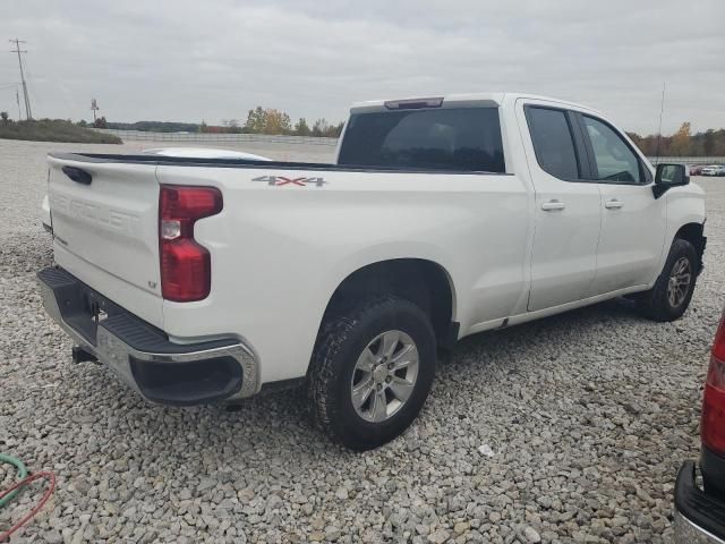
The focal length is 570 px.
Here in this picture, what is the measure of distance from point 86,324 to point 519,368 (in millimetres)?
2906

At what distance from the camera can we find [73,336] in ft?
9.59

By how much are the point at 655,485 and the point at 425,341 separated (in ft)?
4.42

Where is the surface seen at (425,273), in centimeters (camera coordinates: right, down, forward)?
(37, 1, 332)

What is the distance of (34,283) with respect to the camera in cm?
588

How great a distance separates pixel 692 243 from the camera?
5500 millimetres

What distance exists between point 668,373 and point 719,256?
6241mm

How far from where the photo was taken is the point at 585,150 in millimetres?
4211

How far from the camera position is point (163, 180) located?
2242 millimetres

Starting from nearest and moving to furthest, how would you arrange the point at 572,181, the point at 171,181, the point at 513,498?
the point at 171,181 → the point at 513,498 → the point at 572,181

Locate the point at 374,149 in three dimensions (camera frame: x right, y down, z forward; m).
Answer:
(0.09, -0.97, 4.48)

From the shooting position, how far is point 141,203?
2369mm

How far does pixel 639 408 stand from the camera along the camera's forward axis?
3.65 metres

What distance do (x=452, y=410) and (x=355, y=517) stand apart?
116 cm

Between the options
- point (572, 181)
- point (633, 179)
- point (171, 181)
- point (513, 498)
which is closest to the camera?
point (171, 181)

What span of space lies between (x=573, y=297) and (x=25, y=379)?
3.86 metres

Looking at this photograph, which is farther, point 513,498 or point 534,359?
point 534,359

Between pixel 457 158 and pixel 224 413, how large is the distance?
2257 mm

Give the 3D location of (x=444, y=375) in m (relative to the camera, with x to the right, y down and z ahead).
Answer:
(0.59, 0.74, 4.06)

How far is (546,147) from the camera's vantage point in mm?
3879

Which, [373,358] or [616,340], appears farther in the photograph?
[616,340]

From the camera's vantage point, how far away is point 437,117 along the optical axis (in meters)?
4.01

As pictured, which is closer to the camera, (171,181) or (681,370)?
(171,181)
